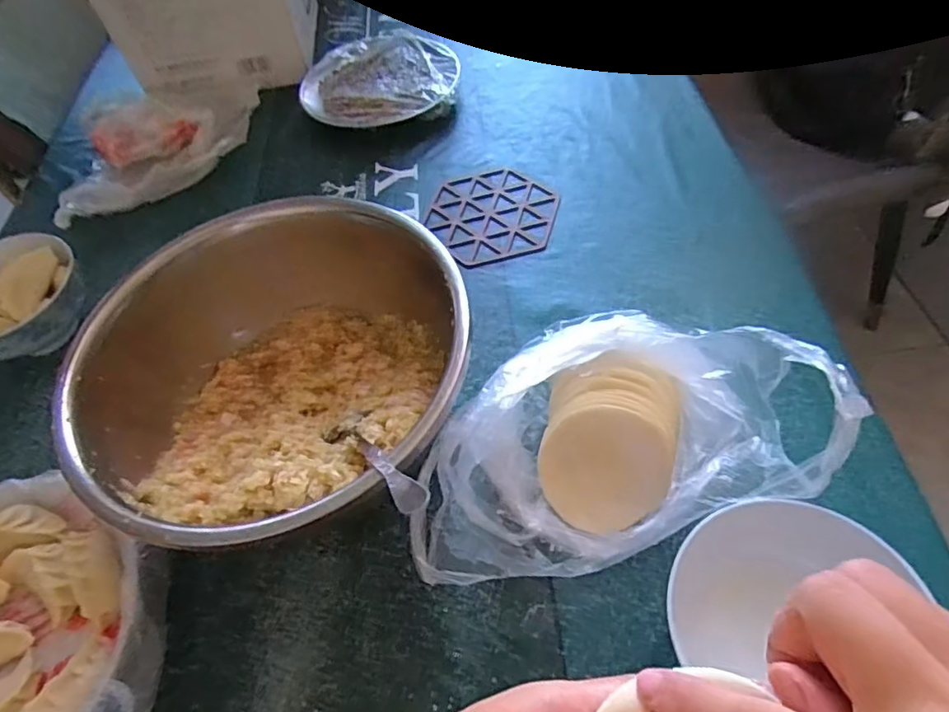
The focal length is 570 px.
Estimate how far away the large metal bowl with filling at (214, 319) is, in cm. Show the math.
Edge pixels: (59, 371), (466, 371)
Physical span ≈ 28.2 cm
Apparent span = 466 − 59 = 407 px
Depth = focal length × physical span ÷ apparent span = 570 × 28.2 ÷ 407 = 39.5 cm
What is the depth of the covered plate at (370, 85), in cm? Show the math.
Edge pixels: (298, 100), (460, 64)
Physical span ≈ 20.3 cm
Apparent span = √((460 − 298)² + (100 − 64)²) = 166 px
Depth = focal length × physical span ÷ apparent span = 570 × 20.3 ÷ 166 = 69.7 cm
